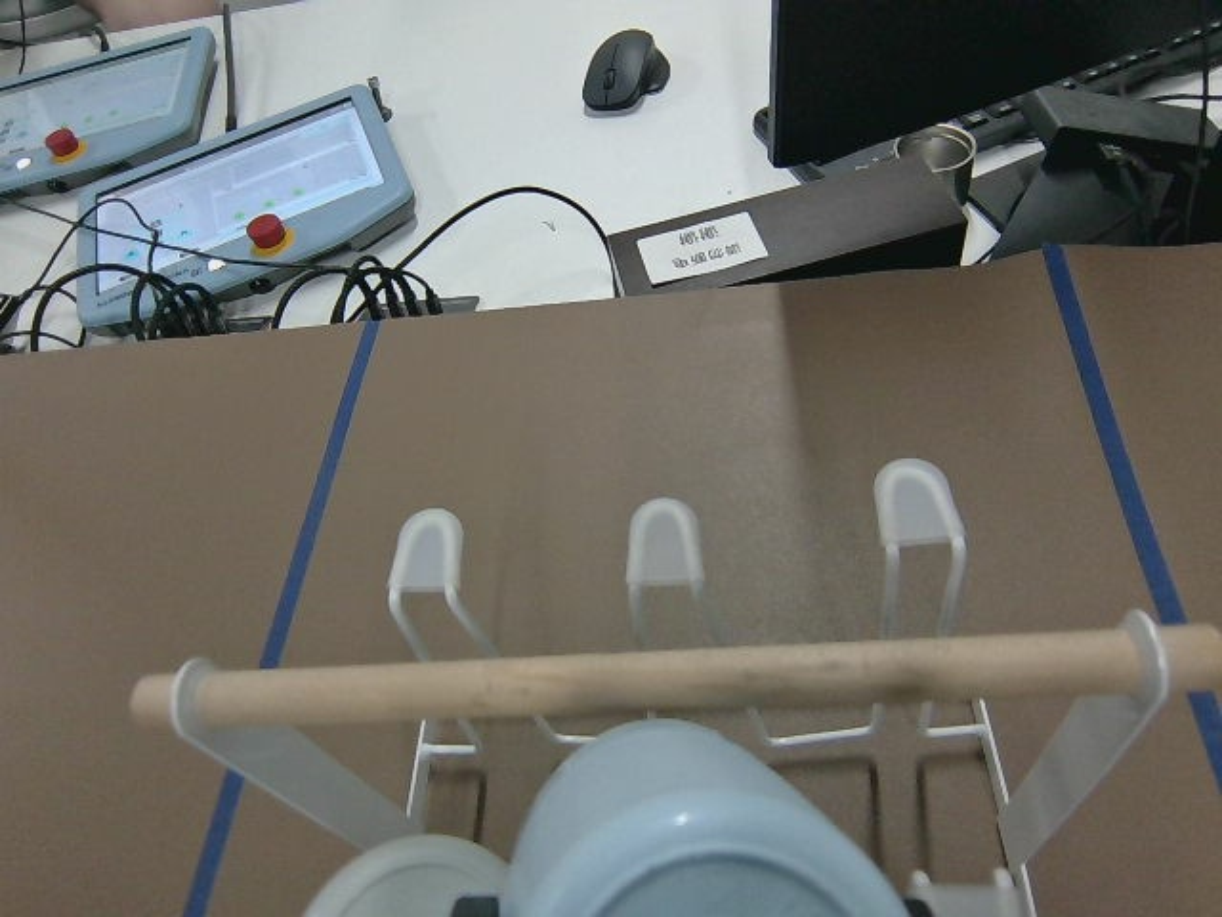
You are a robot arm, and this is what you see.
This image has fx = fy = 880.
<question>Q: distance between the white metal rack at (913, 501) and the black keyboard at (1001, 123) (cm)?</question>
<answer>about 57.6 cm</answer>
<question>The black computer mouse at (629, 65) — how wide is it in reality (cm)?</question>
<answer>about 8.2 cm</answer>
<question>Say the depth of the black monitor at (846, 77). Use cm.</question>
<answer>about 48.3 cm</answer>
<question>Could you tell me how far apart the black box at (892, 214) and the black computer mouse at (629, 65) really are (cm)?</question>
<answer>about 35.4 cm</answer>
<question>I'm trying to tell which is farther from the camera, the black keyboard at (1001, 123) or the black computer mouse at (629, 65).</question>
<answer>the black computer mouse</answer>
